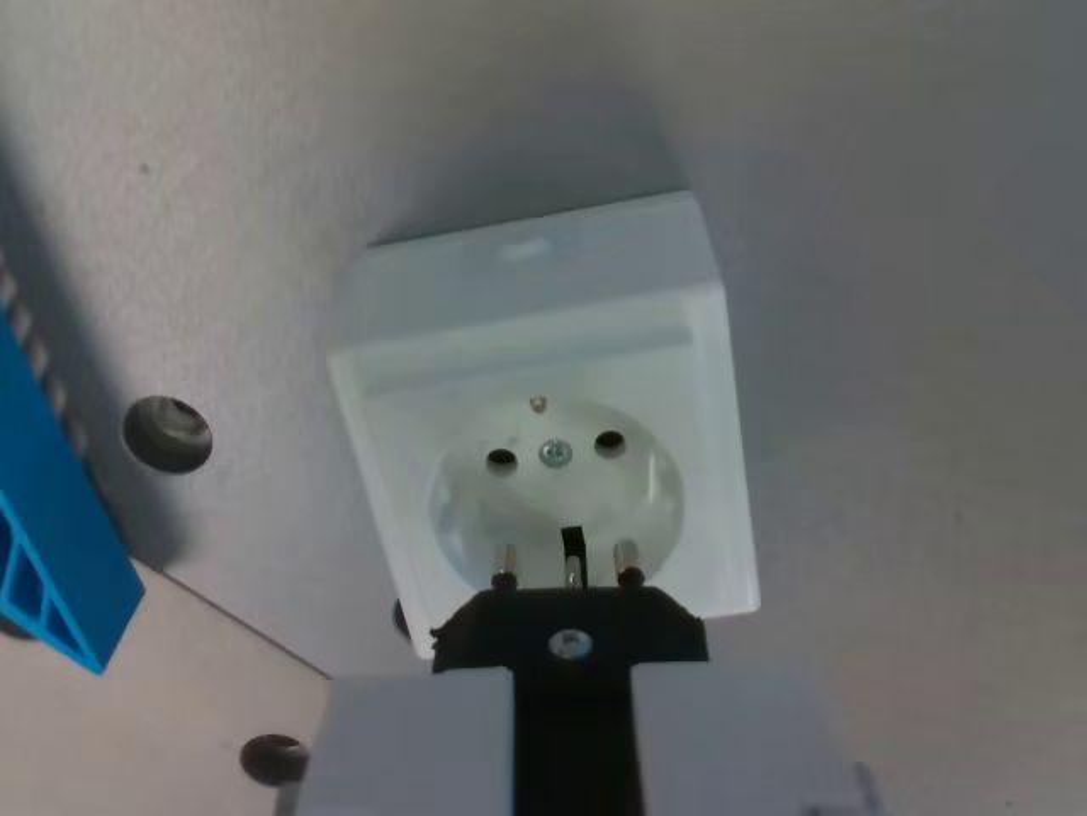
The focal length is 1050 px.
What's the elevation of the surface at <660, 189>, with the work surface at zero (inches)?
About 0.0 inches
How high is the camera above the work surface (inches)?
About 7.4 inches
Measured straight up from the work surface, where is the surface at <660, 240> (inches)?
About 0.9 inches
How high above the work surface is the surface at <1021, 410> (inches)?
About 0.0 inches
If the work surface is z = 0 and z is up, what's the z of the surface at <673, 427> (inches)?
About 2.0 inches
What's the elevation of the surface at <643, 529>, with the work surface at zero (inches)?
About 1.6 inches
